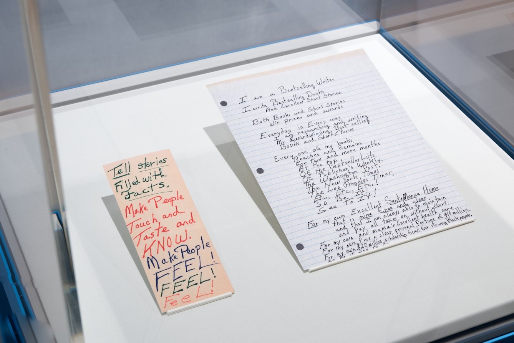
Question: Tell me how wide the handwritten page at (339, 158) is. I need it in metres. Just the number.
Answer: 0.217

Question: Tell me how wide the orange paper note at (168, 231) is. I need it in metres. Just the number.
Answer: 0.080

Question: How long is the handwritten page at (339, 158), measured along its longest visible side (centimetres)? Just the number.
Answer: 31.4

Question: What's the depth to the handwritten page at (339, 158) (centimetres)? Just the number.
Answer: 91.1

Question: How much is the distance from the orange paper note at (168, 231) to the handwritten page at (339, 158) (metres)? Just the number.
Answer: 0.237

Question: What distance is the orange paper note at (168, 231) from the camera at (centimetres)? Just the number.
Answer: 83.1

